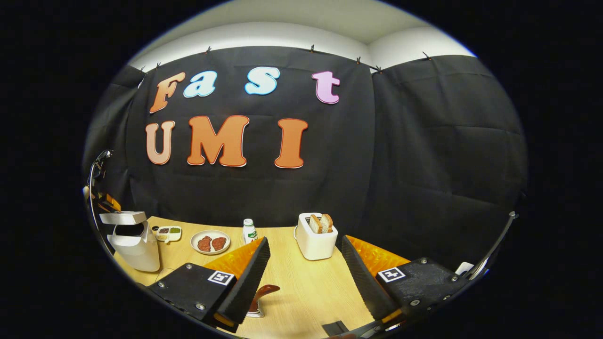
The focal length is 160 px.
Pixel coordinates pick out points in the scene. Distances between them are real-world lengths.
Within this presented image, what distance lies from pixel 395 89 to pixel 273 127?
0.849m

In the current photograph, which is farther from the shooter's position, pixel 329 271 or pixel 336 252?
pixel 336 252

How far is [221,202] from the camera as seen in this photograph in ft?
2.593

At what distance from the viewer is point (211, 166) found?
2.417ft

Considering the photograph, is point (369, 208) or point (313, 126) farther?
point (369, 208)

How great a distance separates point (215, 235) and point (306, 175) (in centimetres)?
64.6

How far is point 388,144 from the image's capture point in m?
0.812

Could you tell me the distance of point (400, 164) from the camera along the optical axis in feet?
2.399

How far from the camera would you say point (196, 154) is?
69.4cm

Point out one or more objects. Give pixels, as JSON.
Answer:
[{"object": "reddish-brown wooden spoon handle", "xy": [264, 293]}]

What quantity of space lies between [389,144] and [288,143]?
617mm

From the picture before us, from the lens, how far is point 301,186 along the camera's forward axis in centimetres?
89.1

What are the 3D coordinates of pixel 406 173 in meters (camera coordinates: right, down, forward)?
(0.572, 0.011, 0.687)

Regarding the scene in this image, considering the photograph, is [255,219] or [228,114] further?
[255,219]

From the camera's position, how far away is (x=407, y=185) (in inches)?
26.49

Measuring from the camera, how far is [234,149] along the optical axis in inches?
29.56

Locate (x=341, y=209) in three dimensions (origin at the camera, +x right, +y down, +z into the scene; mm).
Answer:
(271, 294, 987)

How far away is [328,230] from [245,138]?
0.651 m
